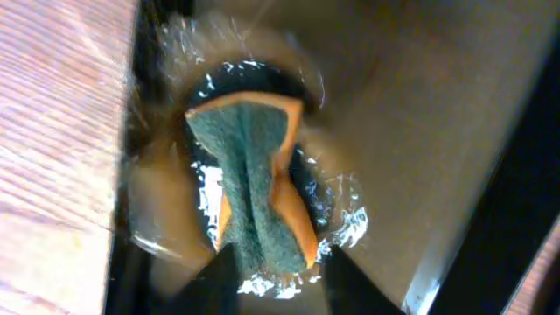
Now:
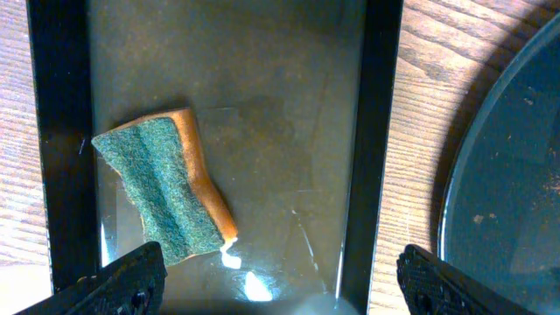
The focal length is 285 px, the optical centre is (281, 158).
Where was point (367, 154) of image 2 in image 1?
[508, 199]
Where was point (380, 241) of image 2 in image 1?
hidden
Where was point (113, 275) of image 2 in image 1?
on the gripper
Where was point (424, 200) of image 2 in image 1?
[542, 261]
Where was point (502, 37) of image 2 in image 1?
out of view
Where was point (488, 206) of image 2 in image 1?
out of view
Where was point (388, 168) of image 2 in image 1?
hidden
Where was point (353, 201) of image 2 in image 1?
[463, 246]
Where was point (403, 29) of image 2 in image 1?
out of view
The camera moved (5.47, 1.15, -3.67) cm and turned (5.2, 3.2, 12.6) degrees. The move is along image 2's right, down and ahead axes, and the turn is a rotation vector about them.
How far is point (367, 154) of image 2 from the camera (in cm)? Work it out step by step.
In image 1: (508, 199)
Lens distortion: small
Without the rotation = (508, 199) rotated by (-5.2, -3.2, -12.6) degrees = (491, 176)
Parallax in x = 491 - 367 = 124 px
Pixels from centre = 491 - 281 = 210 px
Depth = (focal length * move right - pixels from centre * move ahead) / parallax = (285 * 5.47 - 210 * (-3.67)) / 124 = (1558.95 - (-770.7)) / 124 = 2329.65 / 124 = 18.8 cm
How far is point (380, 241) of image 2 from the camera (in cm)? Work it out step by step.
In image 1: hidden, so can't triangulate
Estimated depth: about 21.8 cm
